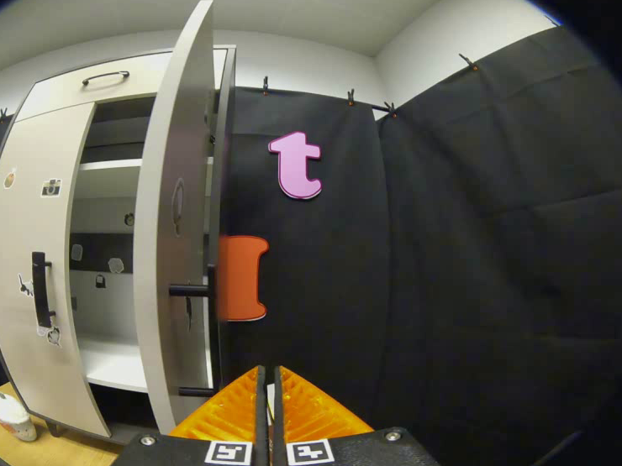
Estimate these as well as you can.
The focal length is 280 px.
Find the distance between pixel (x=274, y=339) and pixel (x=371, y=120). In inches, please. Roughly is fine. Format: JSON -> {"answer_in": 46}
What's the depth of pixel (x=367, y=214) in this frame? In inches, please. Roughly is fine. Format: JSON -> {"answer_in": 42}
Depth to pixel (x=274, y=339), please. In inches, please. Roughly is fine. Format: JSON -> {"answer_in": 33}
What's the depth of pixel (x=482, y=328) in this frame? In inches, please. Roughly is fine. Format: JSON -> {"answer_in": 26}
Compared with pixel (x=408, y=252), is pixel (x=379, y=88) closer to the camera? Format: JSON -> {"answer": false}
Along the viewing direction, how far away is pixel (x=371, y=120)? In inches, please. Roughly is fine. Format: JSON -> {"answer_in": 47}
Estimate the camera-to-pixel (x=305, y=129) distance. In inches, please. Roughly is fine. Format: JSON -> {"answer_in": 41}
